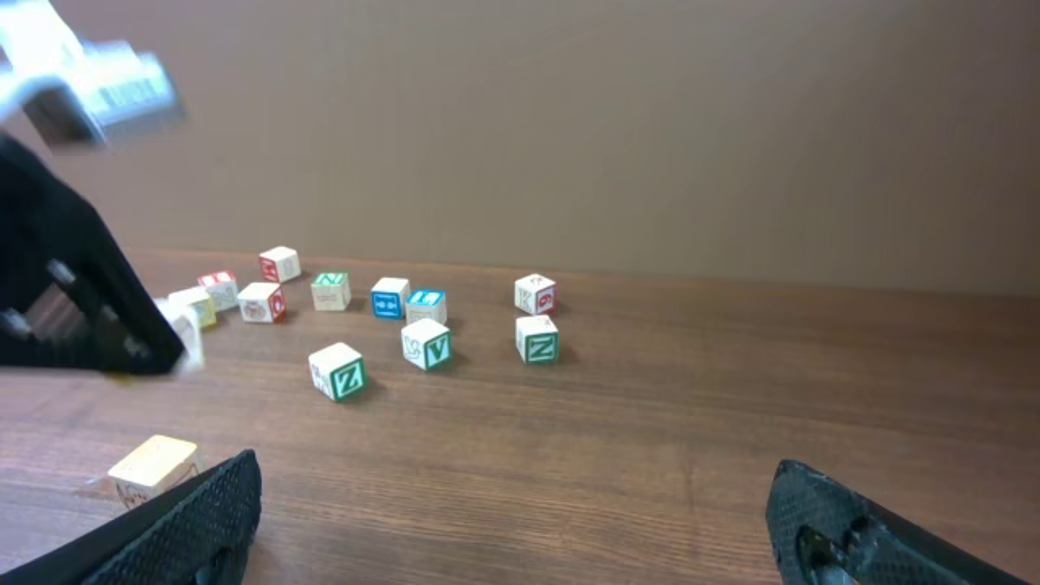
(1) Looking at the pale cube seen at (337, 363), how wide is it? Report lengths in millimeters.
Solution: About 42 millimeters
(2) If you measured from the camera, would the pale cube seen at (337, 363) or the top block seen at (537, 290) be closer?
Solution: The pale cube
